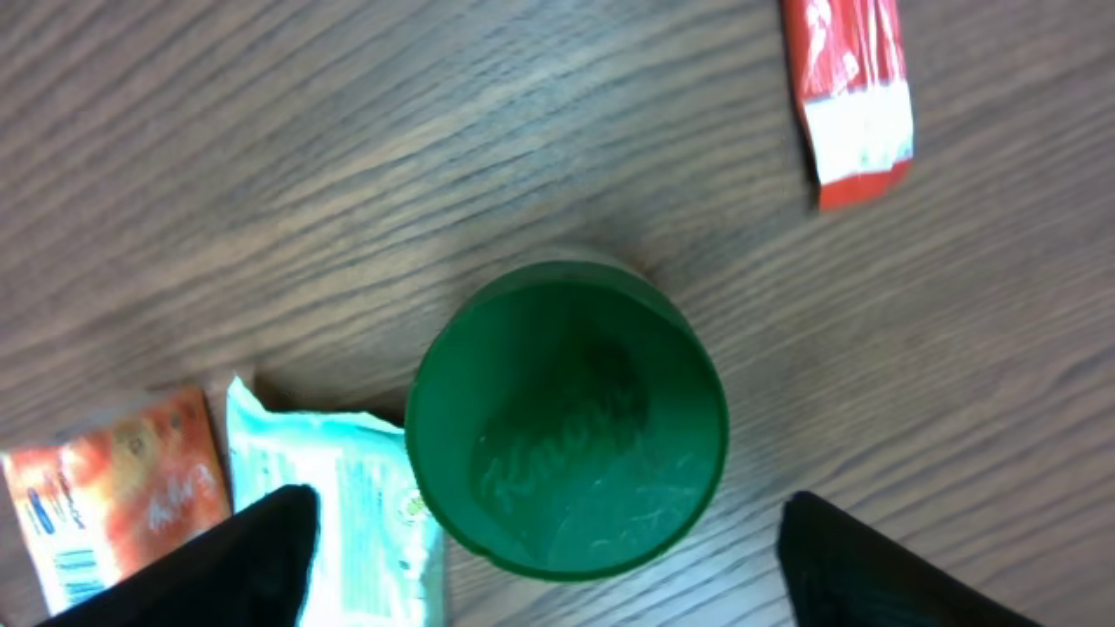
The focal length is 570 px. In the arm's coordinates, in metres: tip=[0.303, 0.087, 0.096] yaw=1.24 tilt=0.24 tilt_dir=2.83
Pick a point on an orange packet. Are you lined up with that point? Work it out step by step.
Orange packet: pixel (117, 493)
Where the gripper would land: (552, 474)
Offset right in the image ≈ -0.126 m
Offset up in the image ≈ -0.030 m
Image right, in the arm's axes = (cos(yaw), sin(yaw)) = (cos(1.24), sin(1.24)) = (0.325, 0.946)
Image up, in the arm's axes = (-sin(yaw), cos(yaw)) = (-0.946, 0.325)
Move = offset right × image right + offset up × image up = -0.126 × (0.325, 0.946) + (-0.030) × (-0.946, 0.325) = (-0.013, -0.129) m
Target = tip + move = (0.303, 0.087) + (-0.013, -0.129) = (0.290, -0.042) m
Length of the move = √((-0.013)² + (-0.129)²) = 0.130 m
Lined up (within 0.02 m)? 0.130 ≥ 0.02, so no
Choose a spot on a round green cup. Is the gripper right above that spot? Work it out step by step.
Round green cup: pixel (567, 408)
Where the gripper would land: (552, 474)
Offset right in the image ≈ 0.002 m
Offset up in the image ≈ 0.015 m
Image right, in the arm's axes = (cos(yaw), sin(yaw)) = (cos(1.24), sin(1.24)) = (0.325, 0.946)
Image up, in the arm's axes = (-sin(yaw), cos(yaw)) = (-0.946, 0.325)
Move = offset right × image right + offset up × image up = 0.002 × (0.325, 0.946) + 0.015 × (-0.946, 0.325) = (-0.014, 0.007) m
Target = tip + move = (0.303, 0.087) + (-0.014, 0.007) = (0.289, 0.094) m
Length of the move = √((-0.014)² + 0.007²) = 0.016 m
Lined up (within 0.02 m)? 0.016 < 0.02, so yes
